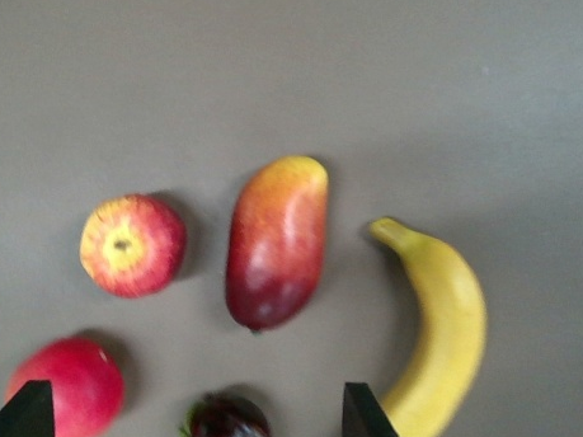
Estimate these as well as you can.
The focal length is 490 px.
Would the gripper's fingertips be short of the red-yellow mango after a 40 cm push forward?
no
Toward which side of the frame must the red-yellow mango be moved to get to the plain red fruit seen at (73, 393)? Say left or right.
left
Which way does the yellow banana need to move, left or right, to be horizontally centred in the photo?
left
